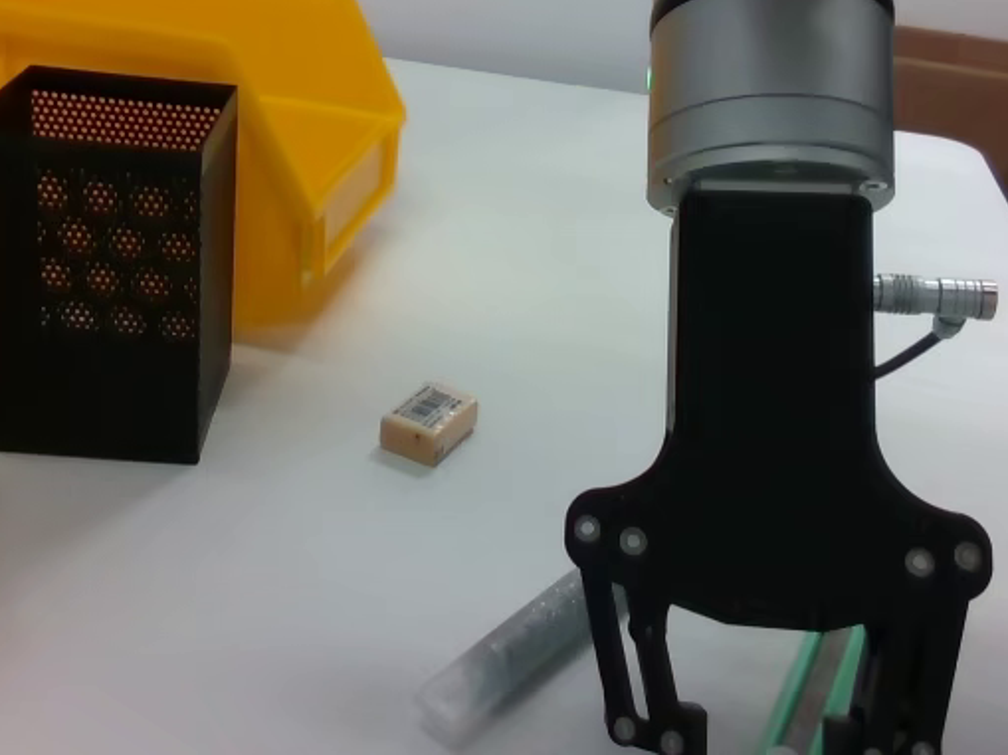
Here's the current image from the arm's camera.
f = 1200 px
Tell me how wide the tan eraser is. 3.3 centimetres
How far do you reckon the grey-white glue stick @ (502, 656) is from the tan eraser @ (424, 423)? 11.2 centimetres
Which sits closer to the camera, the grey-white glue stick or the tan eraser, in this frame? the grey-white glue stick
